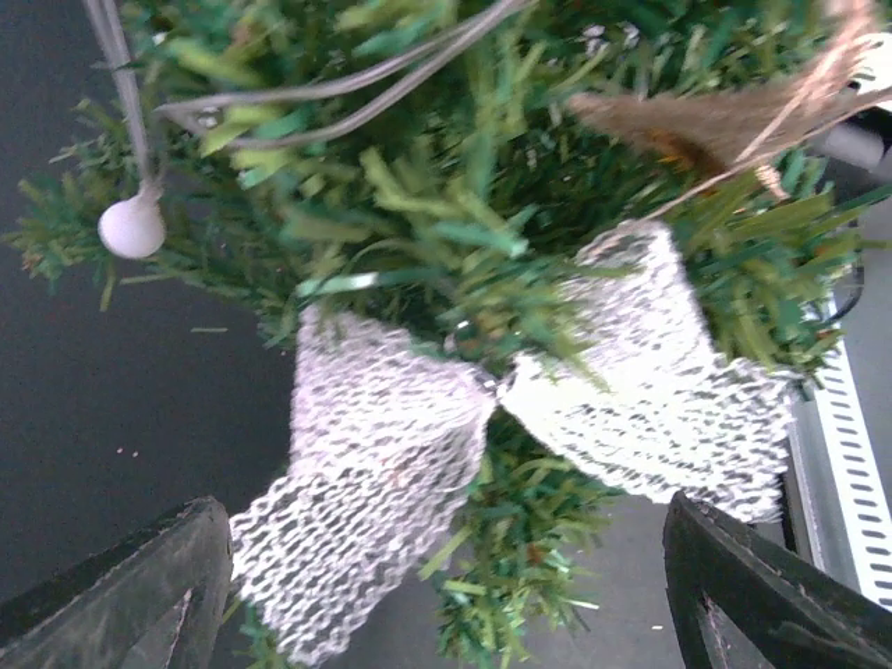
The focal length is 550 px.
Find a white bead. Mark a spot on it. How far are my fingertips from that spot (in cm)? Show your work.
Where the fingertips would meet: at (451, 527), depth ≈ 9.6 cm
White bead: at (131, 223), depth ≈ 14.5 cm
Ahead = object depth - fingertip depth = 14.5 - 9.6 = 4.9 cm
Right of the fingertips ≈ -8.5 cm
Down from the fingertips ≈ -6.4 cm
Distance = sqrt(ahead^2 + right^2 + down^2) = sqrt(4.9^2 + (-8.5)^2 + (-6.4)^2) = 11.7 cm
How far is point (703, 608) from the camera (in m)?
0.081
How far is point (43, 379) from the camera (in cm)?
34.0
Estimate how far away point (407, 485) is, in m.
0.112
